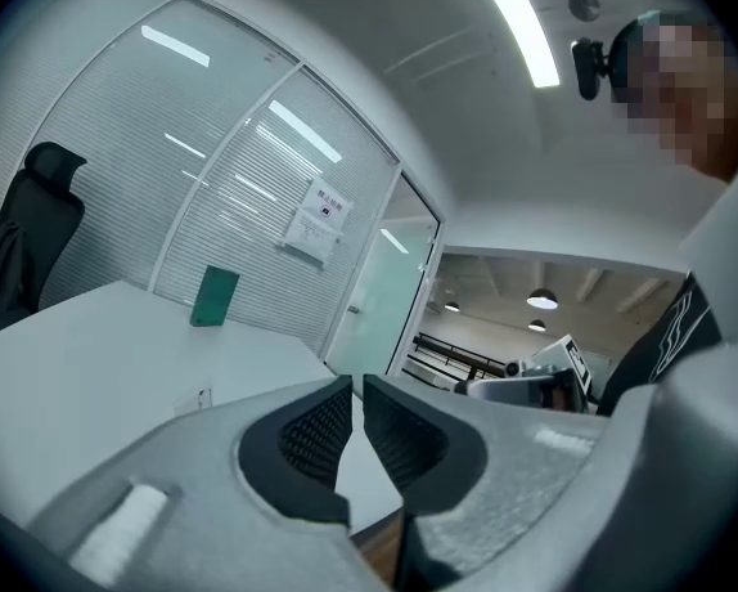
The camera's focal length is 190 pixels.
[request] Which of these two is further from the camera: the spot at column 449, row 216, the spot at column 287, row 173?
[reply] Looks like the spot at column 449, row 216.
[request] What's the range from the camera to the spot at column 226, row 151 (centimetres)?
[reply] The depth is 70.6 cm.
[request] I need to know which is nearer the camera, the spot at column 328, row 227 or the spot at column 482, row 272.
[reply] The spot at column 328, row 227, I think.
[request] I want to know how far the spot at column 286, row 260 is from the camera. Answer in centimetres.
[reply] It's about 107.0 cm away.
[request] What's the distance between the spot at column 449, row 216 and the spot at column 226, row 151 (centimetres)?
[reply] roughly 230.3 cm
